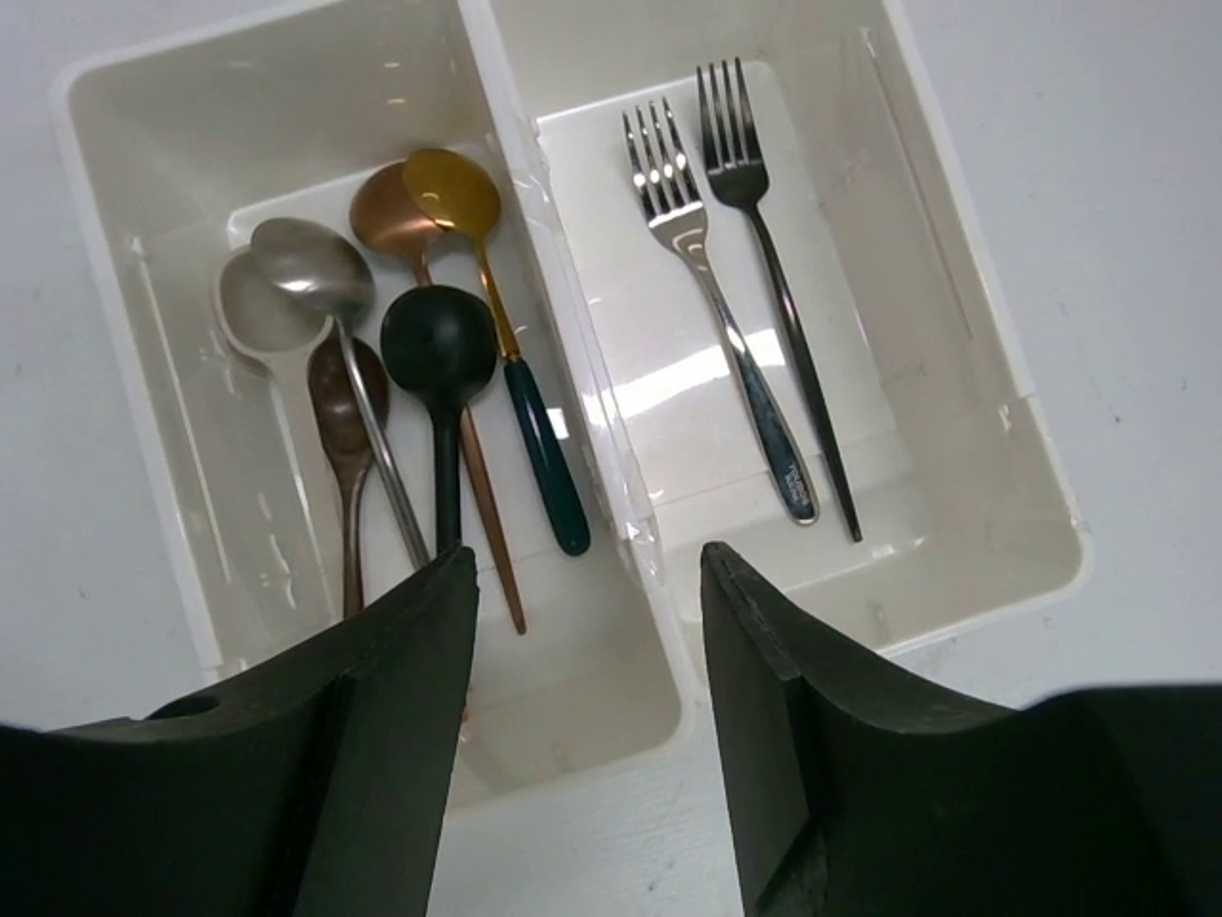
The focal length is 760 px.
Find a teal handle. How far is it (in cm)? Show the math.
Location: (554, 476)
Opposite edges: (513, 357), (579, 555)
Apparent span = √((579 − 513)² + (555 − 357)²) = 209 px
Physical span ≈ 8.6 cm
Depth = focal length × physical span ÷ apparent span = 760 × 8.6 ÷ 209 = 31.3 cm
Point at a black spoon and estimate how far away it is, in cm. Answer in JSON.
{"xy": [440, 333], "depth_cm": 29.1}
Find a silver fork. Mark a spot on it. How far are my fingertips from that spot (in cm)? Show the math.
Where the fingertips would meet: at (588, 562), depth ≈ 14.9 cm
Silver fork: at (676, 218), depth ≈ 33.3 cm
Forward = object depth − fingertip depth = 33.3 − 14.9 = 18.4 cm
Right of the fingertips ≈ 3.3 cm
Down from the fingertips ≈ -12.7 cm
Total distance = √(forward² + right² + down²) = √(18.4² + 3.3² + (-12.7)²) = 22.6 cm
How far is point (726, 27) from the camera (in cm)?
31.7
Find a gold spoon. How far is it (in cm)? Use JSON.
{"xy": [384, 218], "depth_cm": 31.3}
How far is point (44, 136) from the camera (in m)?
0.331
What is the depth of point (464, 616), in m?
0.133
